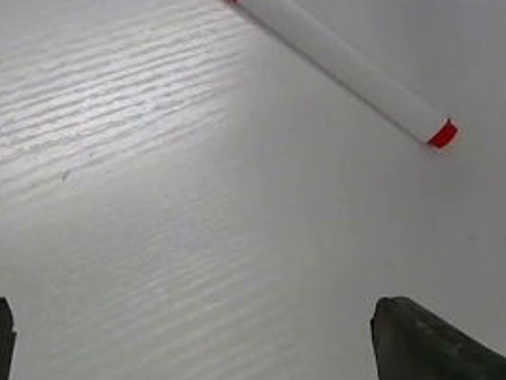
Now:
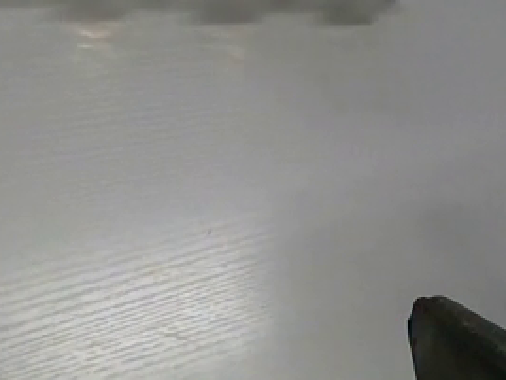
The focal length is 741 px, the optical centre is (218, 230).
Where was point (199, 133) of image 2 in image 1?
[46, 12]
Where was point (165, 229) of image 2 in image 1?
out of view
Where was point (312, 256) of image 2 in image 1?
[224, 198]
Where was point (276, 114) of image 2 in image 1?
out of view
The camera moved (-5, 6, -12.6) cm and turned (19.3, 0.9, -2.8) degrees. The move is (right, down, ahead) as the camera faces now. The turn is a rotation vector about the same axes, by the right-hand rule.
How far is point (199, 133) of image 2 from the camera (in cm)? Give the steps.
In image 1: (46, 12)
Lens distortion: small
Without the rotation = (46, 12) rotated by (-19.3, -0.9, 2.8) degrees = (45, 259)
Shift in x = 45 - 199 = -154 px
Pixels from centre = 45 - 218 = -173 px
Depth = (focal length * move right - pixels from centre * move ahead) / shift = (741 * (-5) - (-173) * (-12.6)) / (-154) = (-3705 - 2179.8) / (-154) = -5884.8 / (-154) = 38.2 cm
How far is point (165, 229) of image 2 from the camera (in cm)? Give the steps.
In image 1: out of view, so can't triangulate
Depth by eye ~ 34.8 cm
